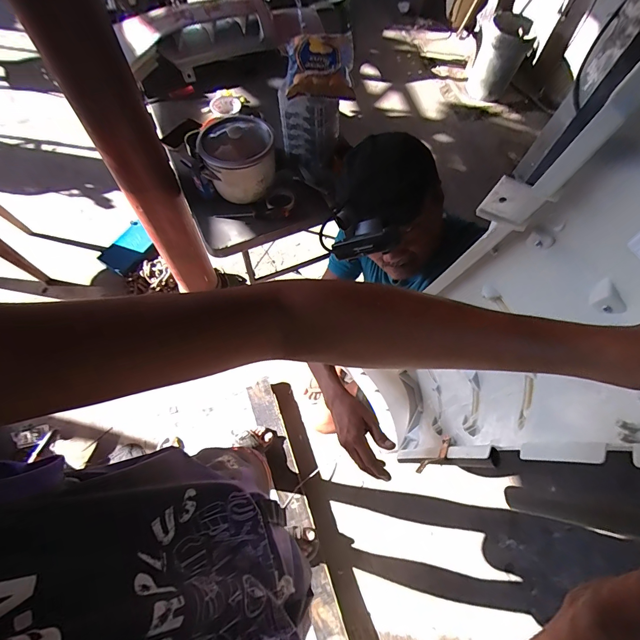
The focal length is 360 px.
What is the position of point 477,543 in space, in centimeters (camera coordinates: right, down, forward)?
(56.2, 79.8, 128.2)

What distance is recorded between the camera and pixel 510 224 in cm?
41.1

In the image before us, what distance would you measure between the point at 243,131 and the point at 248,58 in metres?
0.49

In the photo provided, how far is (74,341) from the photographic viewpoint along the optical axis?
227 millimetres

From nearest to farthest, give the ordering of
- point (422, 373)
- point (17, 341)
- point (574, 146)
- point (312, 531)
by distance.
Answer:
point (17, 341), point (574, 146), point (422, 373), point (312, 531)

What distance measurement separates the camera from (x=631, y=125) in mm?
303

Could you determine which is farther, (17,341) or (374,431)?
(374,431)

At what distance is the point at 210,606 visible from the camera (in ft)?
0.94

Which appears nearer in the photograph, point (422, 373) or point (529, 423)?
point (529, 423)

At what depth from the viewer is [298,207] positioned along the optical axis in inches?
43.88

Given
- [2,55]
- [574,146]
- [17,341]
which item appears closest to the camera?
[17,341]

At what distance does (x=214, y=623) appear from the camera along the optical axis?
292 mm

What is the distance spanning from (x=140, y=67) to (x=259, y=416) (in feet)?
4.42

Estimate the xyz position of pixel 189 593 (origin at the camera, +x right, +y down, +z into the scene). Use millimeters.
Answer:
(-102, 212, 279)

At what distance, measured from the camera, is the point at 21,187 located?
74.94 inches

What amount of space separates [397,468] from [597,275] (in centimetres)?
120.2

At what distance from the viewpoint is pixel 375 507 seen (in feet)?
4.51

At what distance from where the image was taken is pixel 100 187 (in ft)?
6.33

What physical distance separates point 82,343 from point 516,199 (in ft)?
1.37

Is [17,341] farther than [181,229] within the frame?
No

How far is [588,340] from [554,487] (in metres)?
0.24

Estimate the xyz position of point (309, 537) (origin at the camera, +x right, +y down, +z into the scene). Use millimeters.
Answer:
(-36, 746, 1228)

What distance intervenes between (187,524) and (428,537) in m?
1.26
